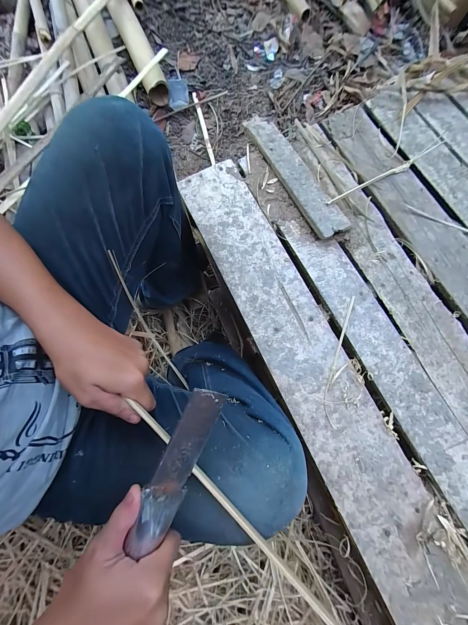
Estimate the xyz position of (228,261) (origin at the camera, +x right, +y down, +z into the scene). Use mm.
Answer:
(-9, -89, 418)

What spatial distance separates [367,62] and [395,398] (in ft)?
4.006

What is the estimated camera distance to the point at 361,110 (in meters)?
0.496

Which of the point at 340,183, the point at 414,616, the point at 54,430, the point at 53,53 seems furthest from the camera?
the point at 53,53

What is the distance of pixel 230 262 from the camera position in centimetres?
41.7

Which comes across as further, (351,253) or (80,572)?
(351,253)

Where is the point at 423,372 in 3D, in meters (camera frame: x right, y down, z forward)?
(0.286, 0.091, 0.360)

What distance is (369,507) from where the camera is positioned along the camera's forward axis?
325 mm

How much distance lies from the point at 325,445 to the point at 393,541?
13.8 centimetres

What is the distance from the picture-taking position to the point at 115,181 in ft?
0.867

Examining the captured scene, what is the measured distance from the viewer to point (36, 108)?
2.606 ft

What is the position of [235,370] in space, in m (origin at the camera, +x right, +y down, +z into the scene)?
(0.004, 0.107, 0.436)

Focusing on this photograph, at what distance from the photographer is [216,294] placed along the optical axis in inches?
25.86

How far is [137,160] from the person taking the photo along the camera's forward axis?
0.263m

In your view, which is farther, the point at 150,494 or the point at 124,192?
the point at 124,192

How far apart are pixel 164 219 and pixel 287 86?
95.5 centimetres

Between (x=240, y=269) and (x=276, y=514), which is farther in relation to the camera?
(x=240, y=269)

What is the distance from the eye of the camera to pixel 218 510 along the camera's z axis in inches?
8.65

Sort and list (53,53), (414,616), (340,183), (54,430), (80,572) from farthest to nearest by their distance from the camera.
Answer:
(53,53)
(340,183)
(414,616)
(54,430)
(80,572)

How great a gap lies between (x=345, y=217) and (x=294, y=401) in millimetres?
326

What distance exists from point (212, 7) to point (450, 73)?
1087 mm

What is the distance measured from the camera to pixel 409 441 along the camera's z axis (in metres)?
0.341

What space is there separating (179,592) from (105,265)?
546mm
